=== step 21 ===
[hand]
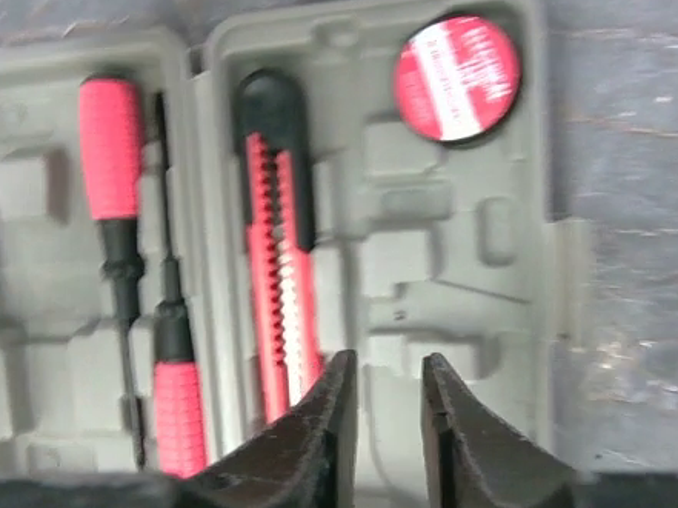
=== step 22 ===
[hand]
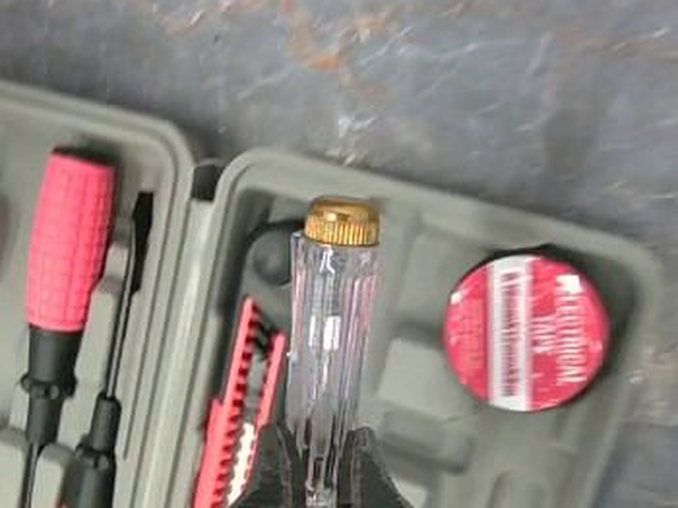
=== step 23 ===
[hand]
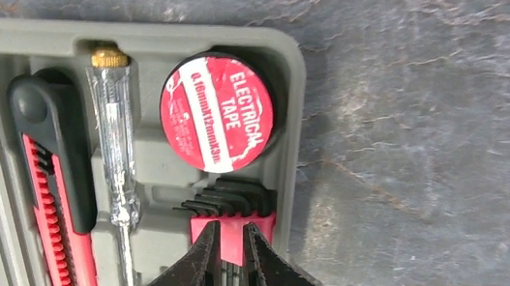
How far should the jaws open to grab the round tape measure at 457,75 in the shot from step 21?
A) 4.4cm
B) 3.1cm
A
